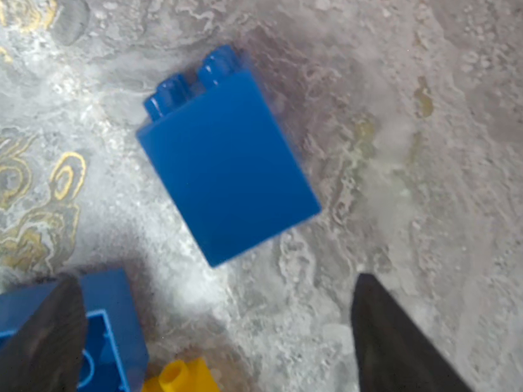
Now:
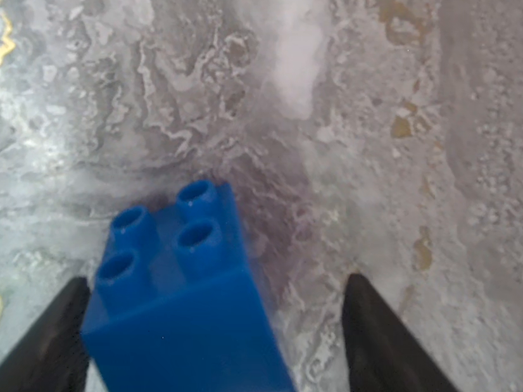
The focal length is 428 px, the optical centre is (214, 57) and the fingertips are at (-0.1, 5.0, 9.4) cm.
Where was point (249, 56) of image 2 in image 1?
out of view
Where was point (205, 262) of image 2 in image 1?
[219, 72]
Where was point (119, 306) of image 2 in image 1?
[158, 111]
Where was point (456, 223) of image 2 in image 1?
[451, 71]
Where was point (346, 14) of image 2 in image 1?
out of view
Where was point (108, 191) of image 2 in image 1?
[155, 67]
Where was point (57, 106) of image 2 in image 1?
[110, 2]
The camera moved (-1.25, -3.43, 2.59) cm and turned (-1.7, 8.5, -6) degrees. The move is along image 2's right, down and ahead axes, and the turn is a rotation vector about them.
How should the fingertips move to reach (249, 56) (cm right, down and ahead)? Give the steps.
Match in image 1: out of view, so can't triangulate
Depth by eye: about 10.0 cm
Right of the camera = (x - centre x) * depth / focal length = (249 - 214) * 10.0 / 428 = 0.8 cm
Down from the camera = (y - centre y) * depth / focal length = (56 - 57) * 10.0 / 428 = 0.0 cm
Offset = (right, down, depth) - fingertips = (0.8, 0.0, 10.0) - (-0.1, 5.0, 9.4) = (0.9, -5.0, 0.6) cm
Is that point where the fingertips would close? no
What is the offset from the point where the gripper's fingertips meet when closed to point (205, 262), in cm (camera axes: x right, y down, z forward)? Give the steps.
Match in image 1: (219, 72)
Lens distortion: small
Without the rotation = (219, 72) rotated by (1.7, -8.5, 6) degrees = (154, 56)
Parallax in y = 56 - 262 = -206 px
Pixels from centre = 56 - 57 = -1 px
Depth = (focal length * move down - pixels from centre * move ahead) / parallax = (428 * (-3.43) - (-1) * 2.59) / (-206) = (-1468.04 - (-2.59)) / (-206) = -1465.45 / (-206) = 7.1 cm
Right of the camera: about -0.2 cm
Down from the camera: about 3.2 cm
Offset = (right, down, depth) - fingertips = (-0.2, 3.2, 7.1) - (-0.1, 5.0, 9.4) = (-0.1, -1.8, -2.3) cm
Is that point where the fingertips would close? no
